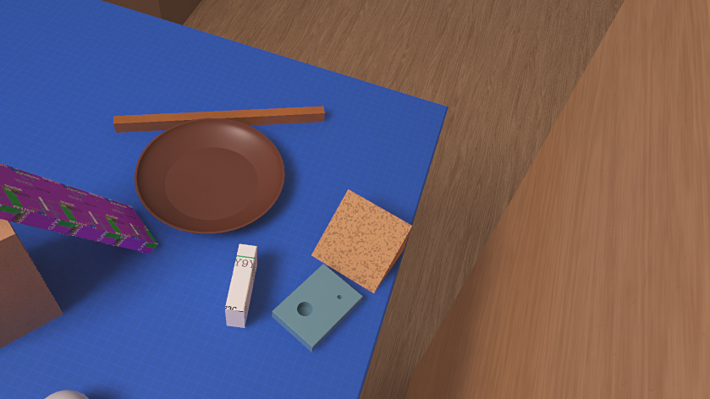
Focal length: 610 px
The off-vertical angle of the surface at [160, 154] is 59°.
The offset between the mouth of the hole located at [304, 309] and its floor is 1 cm.
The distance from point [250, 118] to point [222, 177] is 8 cm.
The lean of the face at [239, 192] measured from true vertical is 90°.
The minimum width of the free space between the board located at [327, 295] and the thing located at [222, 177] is 7 cm.
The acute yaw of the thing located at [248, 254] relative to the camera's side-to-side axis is 86°.
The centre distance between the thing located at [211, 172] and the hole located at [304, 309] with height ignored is 17 cm.
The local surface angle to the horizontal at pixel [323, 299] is 0°.
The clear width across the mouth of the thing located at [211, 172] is 14 cm.
